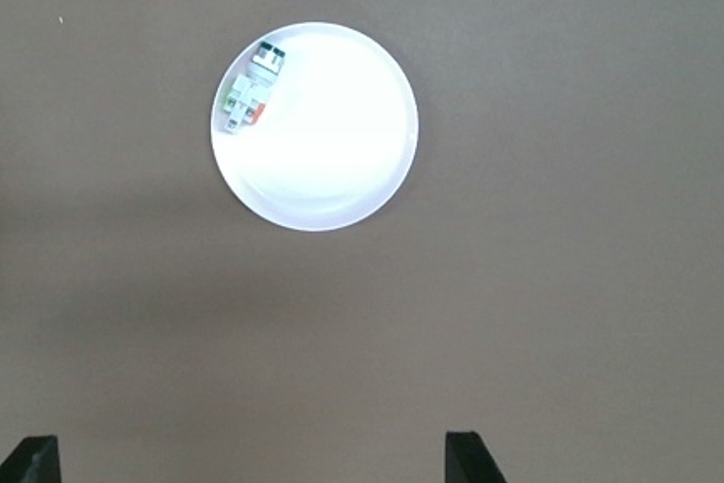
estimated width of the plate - 18.4 centimeters.
